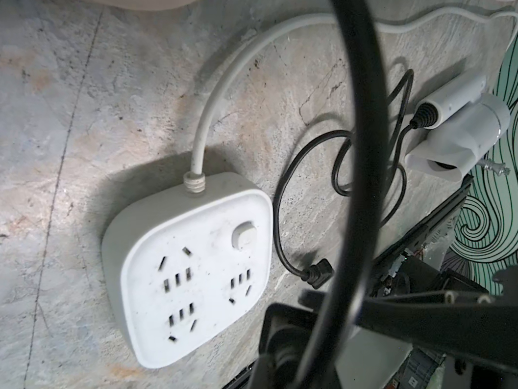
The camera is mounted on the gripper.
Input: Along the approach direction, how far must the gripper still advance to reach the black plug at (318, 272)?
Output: 18.1 cm
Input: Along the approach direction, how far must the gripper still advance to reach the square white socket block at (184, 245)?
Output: 7.8 cm
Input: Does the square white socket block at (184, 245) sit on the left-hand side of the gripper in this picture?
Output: yep
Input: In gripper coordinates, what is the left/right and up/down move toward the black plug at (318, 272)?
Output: 2.3 cm to the right / 12.8 cm down
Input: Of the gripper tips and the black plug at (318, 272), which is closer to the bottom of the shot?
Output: the gripper tips
